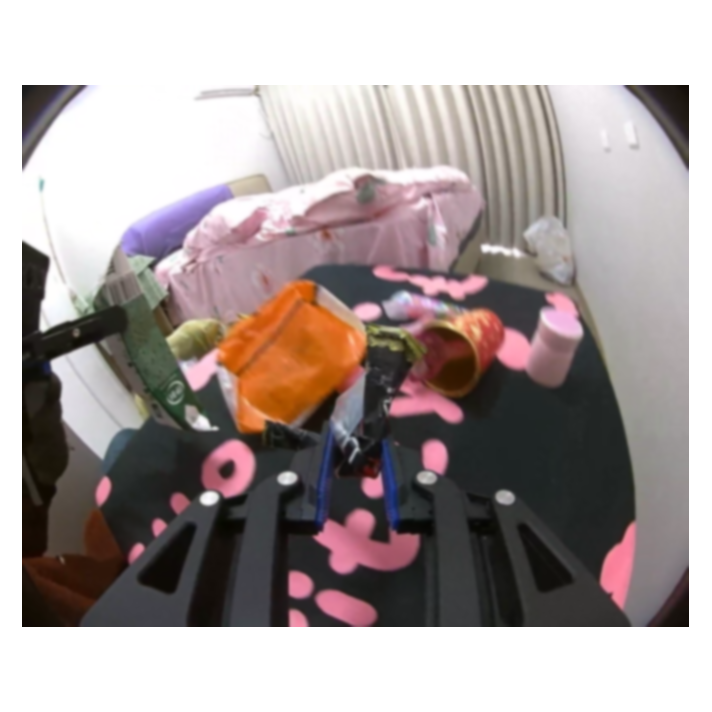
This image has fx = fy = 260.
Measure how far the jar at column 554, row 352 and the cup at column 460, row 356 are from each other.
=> Approximately 9.8 cm.
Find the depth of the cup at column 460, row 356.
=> Approximately 24.1 cm.
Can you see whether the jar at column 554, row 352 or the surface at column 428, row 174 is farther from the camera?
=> The surface at column 428, row 174.
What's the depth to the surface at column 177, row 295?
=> Approximately 133.0 cm.
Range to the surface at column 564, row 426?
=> Approximately 17.6 cm.
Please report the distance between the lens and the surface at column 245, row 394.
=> Approximately 23.0 cm.
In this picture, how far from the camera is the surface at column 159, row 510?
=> Approximately 16.1 cm.
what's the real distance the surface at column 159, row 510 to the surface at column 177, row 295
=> Approximately 163.1 cm.
